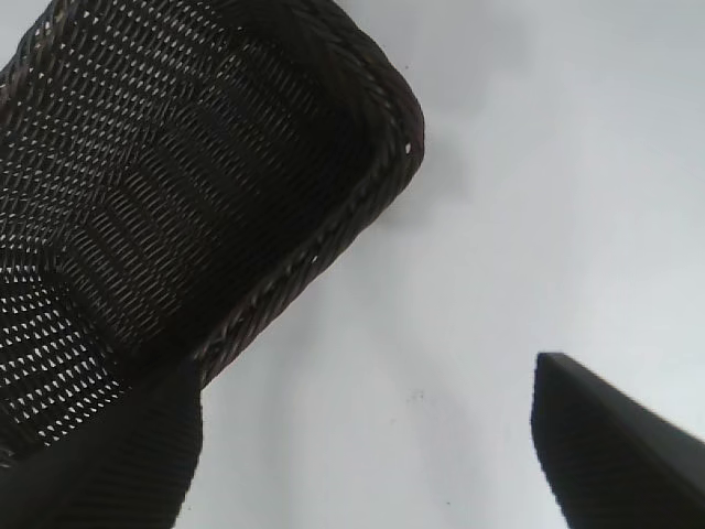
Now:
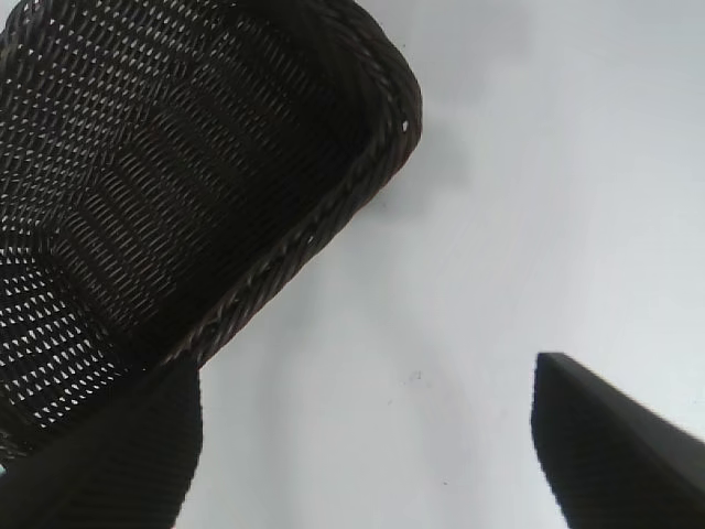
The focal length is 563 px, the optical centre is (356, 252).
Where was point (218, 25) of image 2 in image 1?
[225, 48]
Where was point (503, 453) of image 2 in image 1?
[507, 473]
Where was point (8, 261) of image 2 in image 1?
[15, 280]
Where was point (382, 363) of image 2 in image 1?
[386, 381]
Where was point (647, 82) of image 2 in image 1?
[646, 103]
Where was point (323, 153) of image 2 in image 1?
[327, 173]
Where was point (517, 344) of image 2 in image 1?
[520, 363]
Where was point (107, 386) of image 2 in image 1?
[111, 403]
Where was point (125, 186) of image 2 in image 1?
[131, 205]
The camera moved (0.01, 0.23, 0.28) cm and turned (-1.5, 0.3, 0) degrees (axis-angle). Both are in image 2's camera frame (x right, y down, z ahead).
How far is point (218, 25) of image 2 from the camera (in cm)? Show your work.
Same point in image 1: (225, 48)
Lens distortion: small
Without the rotation = (225, 48) rotated by (1.5, -0.3, 0) degrees = (221, 31)
Parallax in y = 31 - 25 = 6 px, too small to triangulate
Estimated depth ≈ 36.0 cm
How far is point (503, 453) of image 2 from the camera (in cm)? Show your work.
Same point in image 1: (507, 473)
Lens distortion: small
Without the rotation = (507, 473) rotated by (1.5, -0.3, 0) degrees = (502, 456)
Parallax in y = 456 - 453 = 3 px, too small to triangulate
Estimated depth ≈ 31.3 cm
